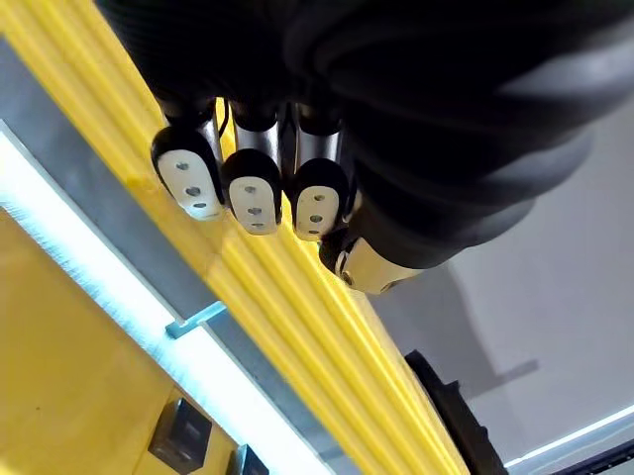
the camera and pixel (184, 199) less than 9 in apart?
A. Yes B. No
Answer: A
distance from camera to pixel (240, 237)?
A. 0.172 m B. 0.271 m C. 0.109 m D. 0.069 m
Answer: A
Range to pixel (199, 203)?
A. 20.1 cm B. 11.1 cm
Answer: B
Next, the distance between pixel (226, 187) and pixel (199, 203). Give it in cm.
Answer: 1.2 cm
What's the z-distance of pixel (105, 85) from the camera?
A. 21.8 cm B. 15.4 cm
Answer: B
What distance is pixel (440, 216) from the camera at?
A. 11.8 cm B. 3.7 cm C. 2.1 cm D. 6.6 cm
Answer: D
